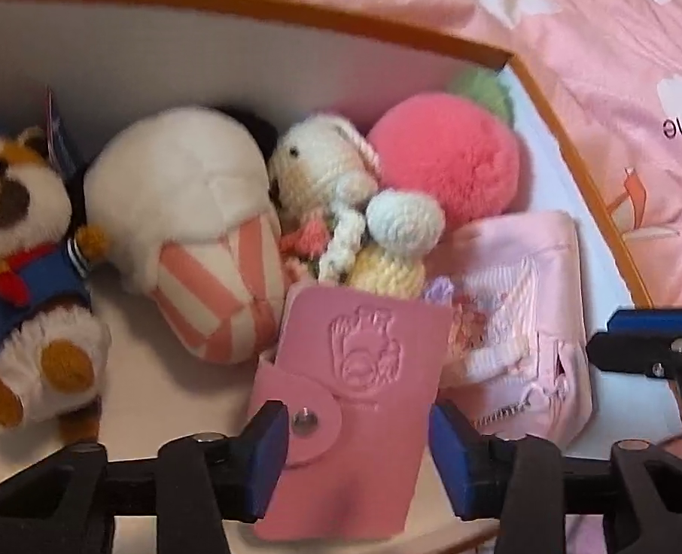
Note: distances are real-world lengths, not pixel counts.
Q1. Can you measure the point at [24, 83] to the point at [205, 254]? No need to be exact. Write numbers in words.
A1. one hundred eleven millimetres

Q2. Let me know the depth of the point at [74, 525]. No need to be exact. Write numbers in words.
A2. sixty-eight millimetres

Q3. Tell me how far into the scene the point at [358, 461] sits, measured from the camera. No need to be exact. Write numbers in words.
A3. two hundred seventeen millimetres

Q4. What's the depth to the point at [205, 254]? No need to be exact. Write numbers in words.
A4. two hundred ten millimetres

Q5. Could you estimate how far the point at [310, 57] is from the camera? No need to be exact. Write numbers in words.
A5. two hundred forty-five millimetres

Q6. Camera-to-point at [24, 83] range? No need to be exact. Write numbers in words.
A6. two hundred one millimetres

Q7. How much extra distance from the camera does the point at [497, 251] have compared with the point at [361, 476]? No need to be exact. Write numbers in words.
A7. thirty-three millimetres

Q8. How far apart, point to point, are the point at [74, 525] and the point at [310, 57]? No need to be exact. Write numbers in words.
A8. two hundred twenty-five millimetres

